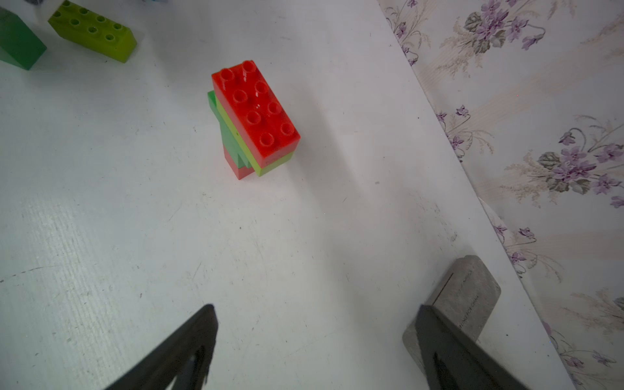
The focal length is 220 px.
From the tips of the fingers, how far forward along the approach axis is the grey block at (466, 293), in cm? 15.0
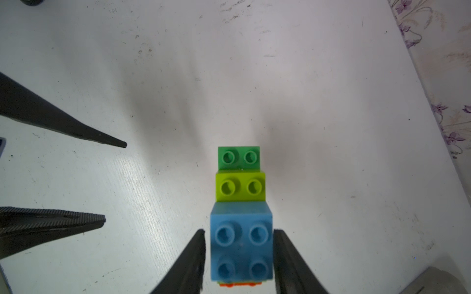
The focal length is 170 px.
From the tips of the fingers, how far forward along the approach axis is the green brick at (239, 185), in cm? 1.7
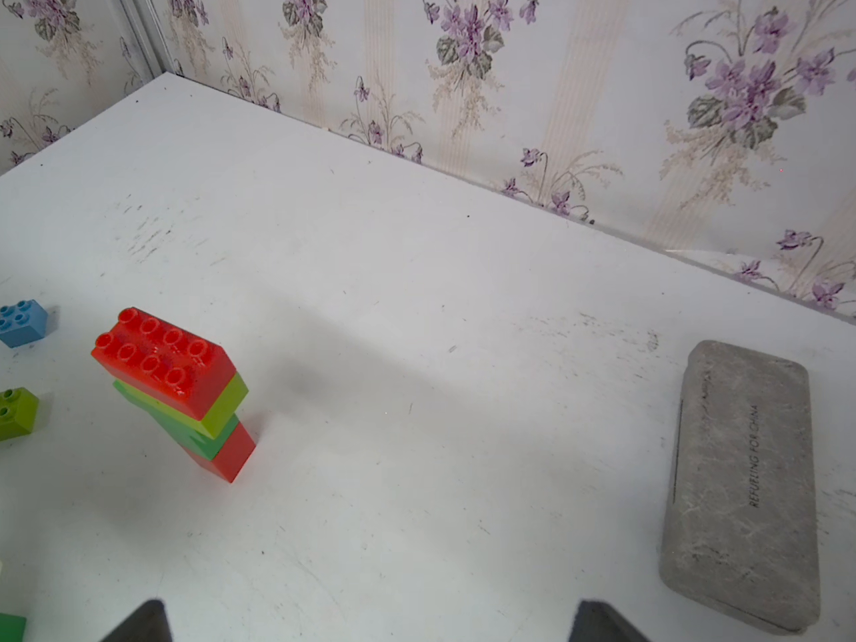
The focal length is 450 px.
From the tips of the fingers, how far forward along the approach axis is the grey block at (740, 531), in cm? 12.5
